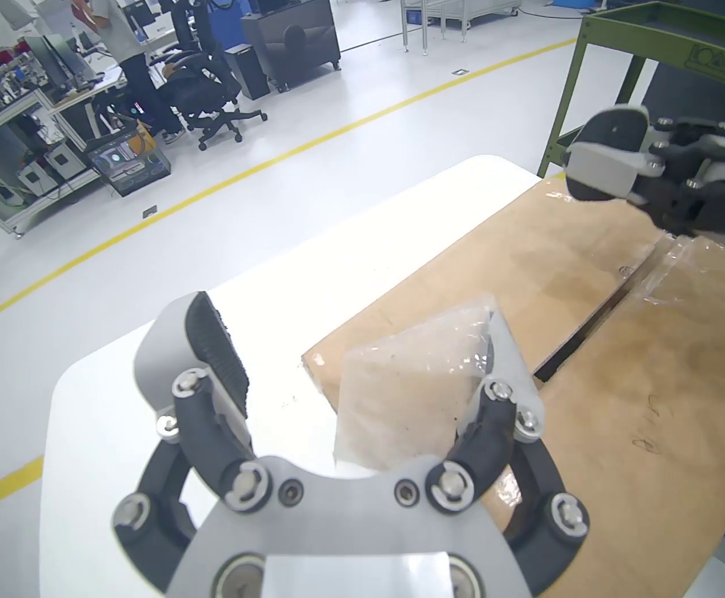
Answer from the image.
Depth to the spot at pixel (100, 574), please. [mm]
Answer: 273 mm
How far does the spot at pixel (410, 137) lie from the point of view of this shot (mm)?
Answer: 1860 mm
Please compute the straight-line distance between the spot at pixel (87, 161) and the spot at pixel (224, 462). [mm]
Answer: 3372 mm
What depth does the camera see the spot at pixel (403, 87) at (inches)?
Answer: 93.3 in
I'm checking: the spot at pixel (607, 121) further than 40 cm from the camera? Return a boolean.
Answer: false
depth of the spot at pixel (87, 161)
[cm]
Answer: 212.9 cm
